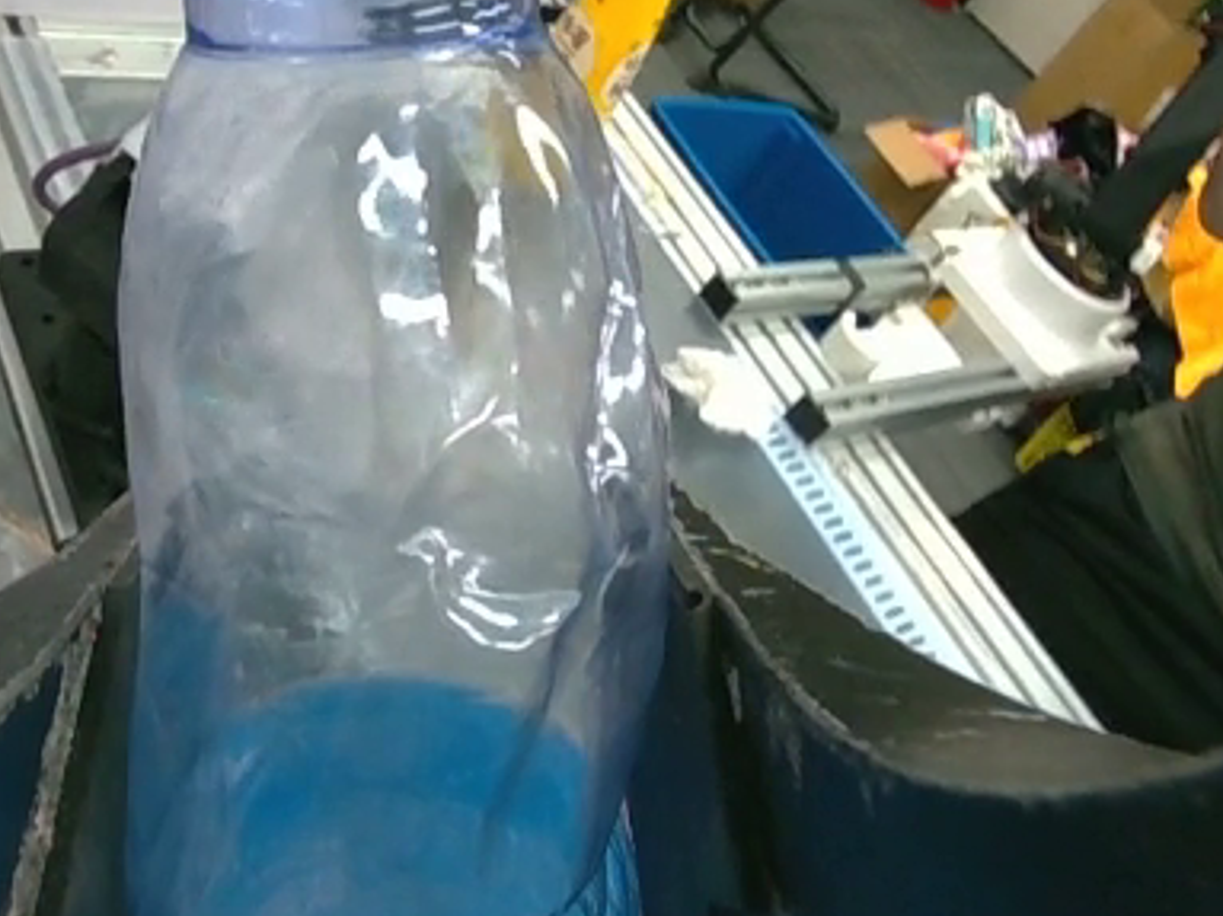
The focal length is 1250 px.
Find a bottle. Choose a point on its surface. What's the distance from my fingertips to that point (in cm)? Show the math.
Where the fingertips would meet: pixel (413, 460), depth ≈ 14.9 cm
Bottle: pixel (378, 333), depth ≈ 8.8 cm
Forward = object depth − fingertip depth = 8.8 − 14.9 = -6.1 cm
Right of the fingertips ≈ -0.2 cm
Down from the fingertips ≈ -1.7 cm
Straight-line distance = √(forward² + right² + down²) = √((-6.1)² + (-0.2)² + (-1.7)²) = 6.3 cm
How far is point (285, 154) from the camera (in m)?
0.088
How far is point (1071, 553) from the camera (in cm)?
103.8
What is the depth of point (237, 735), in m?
0.092
